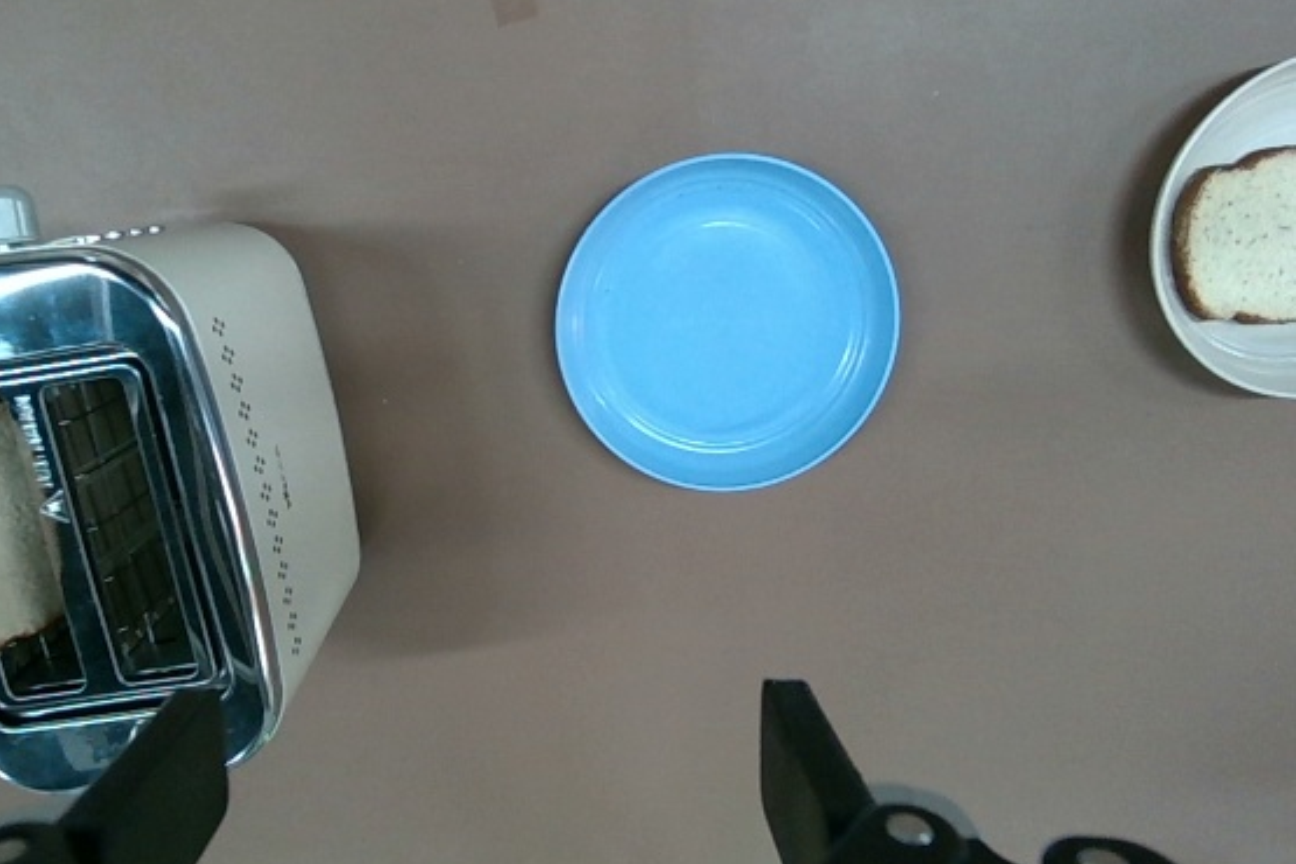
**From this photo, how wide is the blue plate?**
0.200 m

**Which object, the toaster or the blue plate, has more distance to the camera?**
the blue plate

